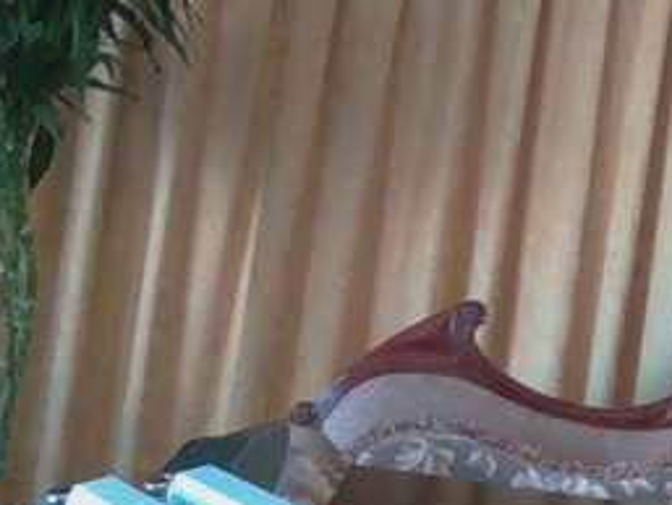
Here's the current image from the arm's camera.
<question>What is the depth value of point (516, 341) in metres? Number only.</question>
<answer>2.7</answer>
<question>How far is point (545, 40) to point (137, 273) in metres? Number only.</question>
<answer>1.2</answer>
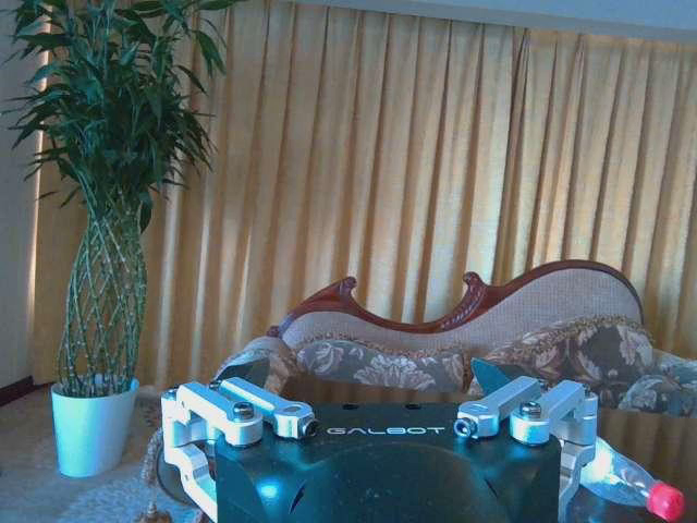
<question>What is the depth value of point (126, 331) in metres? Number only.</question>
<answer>1.9</answer>
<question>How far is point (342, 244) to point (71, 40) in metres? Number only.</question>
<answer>1.5</answer>
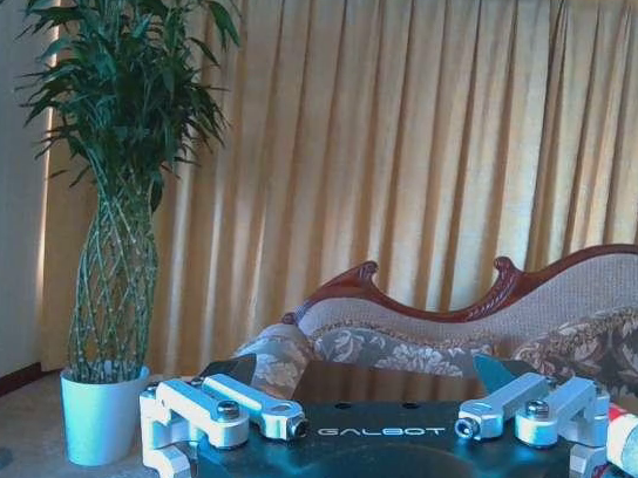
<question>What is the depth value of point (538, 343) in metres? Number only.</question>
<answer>1.6</answer>
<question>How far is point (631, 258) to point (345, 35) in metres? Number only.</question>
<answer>1.7</answer>
